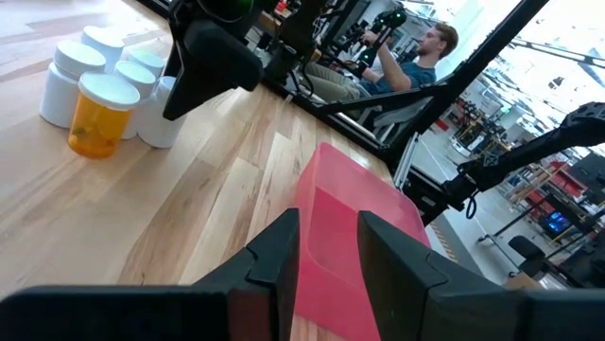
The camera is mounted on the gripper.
**Question:** Am I, at my fingertips, closer than 4 in to the cap at (129, 70)?
**Answer:** No.

**Question:** would 4 in of forward travel leave the gripper short of the orange pill bottle
**Answer:** Yes.

**Question:** The orange pill bottle sits on which side of the fingers, left or right?
**Answer:** Left.

